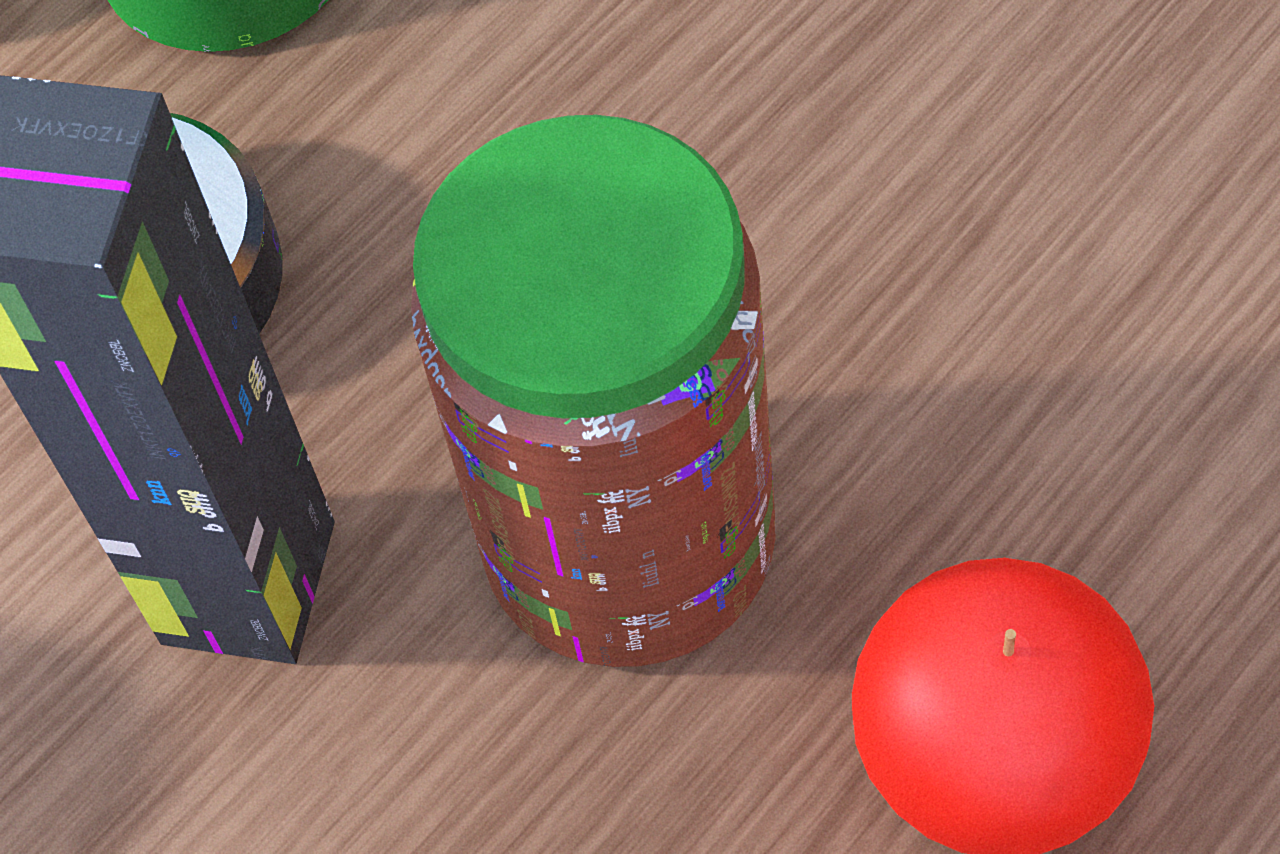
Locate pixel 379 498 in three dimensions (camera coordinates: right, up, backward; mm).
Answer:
(-73, -20, -706)

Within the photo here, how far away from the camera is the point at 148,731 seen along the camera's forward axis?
0.677 meters

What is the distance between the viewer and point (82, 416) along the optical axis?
0.571 metres

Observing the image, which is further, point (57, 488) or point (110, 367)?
point (57, 488)

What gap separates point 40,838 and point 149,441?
0.145 metres

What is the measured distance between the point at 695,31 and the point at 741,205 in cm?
6.6

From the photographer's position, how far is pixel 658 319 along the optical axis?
1.813ft

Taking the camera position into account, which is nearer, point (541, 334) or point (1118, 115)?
point (541, 334)

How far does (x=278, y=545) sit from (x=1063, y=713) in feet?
0.674

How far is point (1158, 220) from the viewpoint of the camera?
0.731 m

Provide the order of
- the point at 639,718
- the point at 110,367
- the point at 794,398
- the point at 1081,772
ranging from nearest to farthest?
the point at 110,367 → the point at 1081,772 → the point at 639,718 → the point at 794,398

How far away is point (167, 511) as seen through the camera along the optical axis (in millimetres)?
609

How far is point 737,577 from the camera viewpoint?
65.4cm

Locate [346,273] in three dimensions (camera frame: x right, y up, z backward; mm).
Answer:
(-86, 45, -743)

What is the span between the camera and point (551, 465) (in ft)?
1.875

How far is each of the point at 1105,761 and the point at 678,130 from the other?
0.254 metres

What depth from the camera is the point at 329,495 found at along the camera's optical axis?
2.323 feet
